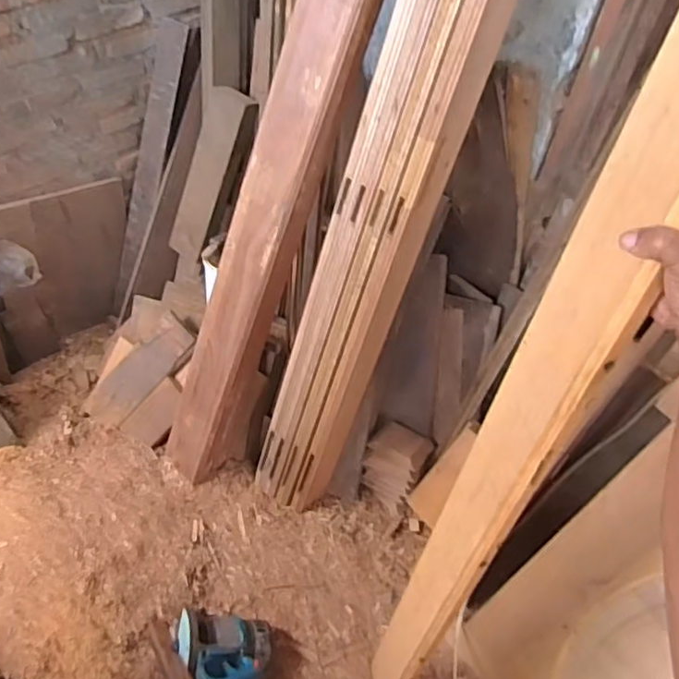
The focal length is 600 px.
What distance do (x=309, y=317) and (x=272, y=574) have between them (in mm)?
629

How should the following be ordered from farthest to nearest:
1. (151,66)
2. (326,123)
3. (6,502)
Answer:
1. (151,66)
2. (6,502)
3. (326,123)

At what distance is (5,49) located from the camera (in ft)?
4.411

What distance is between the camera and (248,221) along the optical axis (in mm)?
1208

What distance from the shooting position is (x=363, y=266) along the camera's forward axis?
1.162 metres

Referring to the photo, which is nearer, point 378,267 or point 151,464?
point 378,267

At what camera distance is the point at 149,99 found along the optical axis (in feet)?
5.454

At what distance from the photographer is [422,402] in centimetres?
163.8

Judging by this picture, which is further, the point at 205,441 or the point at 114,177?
the point at 114,177

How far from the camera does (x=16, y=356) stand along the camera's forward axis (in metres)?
1.784

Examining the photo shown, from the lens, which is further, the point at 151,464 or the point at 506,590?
the point at 151,464

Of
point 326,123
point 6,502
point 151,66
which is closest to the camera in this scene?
point 326,123

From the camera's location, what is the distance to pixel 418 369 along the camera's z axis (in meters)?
1.636

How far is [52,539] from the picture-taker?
4.635 feet

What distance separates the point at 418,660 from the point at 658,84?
3.170 feet

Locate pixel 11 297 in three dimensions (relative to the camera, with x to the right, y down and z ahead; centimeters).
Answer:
(-95.3, -12.5, 169.7)

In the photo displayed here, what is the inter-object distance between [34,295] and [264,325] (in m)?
0.852

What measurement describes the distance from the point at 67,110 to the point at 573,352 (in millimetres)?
1486

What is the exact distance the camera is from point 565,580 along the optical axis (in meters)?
1.051

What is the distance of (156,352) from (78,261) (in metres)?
0.466

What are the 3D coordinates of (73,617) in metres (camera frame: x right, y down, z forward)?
(-0.574, 0.595, 1.309)

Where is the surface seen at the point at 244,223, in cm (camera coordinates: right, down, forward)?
(-19.7, -24.1, 121.4)

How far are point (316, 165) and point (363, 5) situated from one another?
29.3 cm
